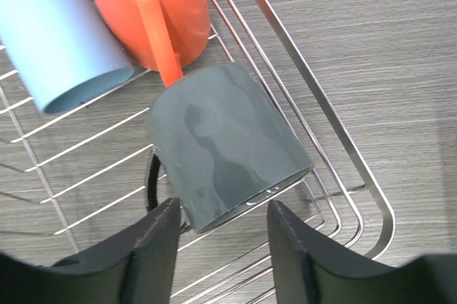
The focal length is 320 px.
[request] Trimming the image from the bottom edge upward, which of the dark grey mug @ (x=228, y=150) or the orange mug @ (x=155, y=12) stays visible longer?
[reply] the orange mug
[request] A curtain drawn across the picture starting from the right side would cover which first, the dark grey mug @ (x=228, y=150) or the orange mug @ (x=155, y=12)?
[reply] the dark grey mug
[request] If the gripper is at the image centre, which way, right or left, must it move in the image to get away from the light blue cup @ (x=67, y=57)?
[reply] right
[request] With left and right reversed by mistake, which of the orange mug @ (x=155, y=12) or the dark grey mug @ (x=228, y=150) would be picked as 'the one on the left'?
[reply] the dark grey mug
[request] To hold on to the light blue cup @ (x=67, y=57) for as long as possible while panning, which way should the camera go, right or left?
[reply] left
